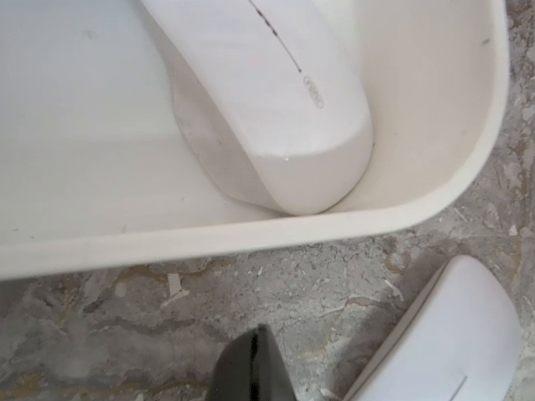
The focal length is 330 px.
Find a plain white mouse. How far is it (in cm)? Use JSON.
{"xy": [271, 106], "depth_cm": 11.0}
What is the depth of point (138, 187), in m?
0.126
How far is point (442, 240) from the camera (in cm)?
16.6
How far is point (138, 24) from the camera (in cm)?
12.7
